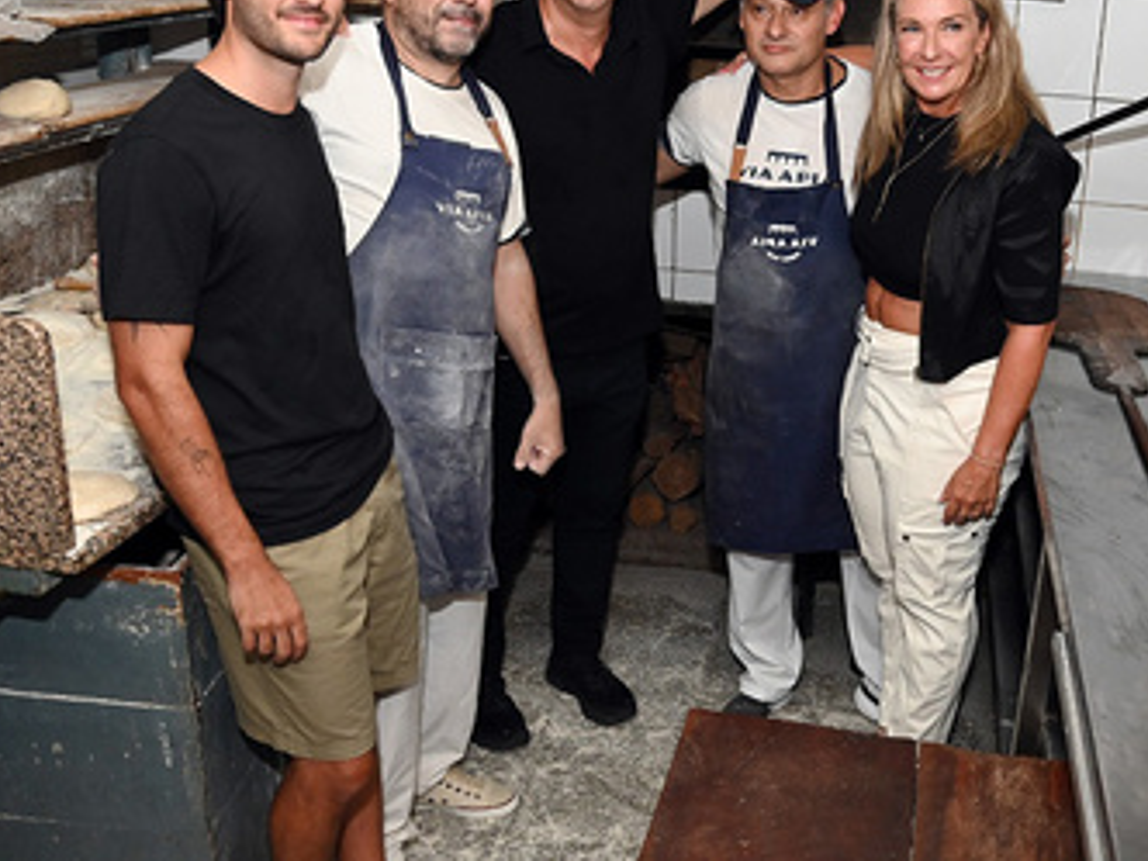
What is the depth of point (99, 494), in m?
2.03
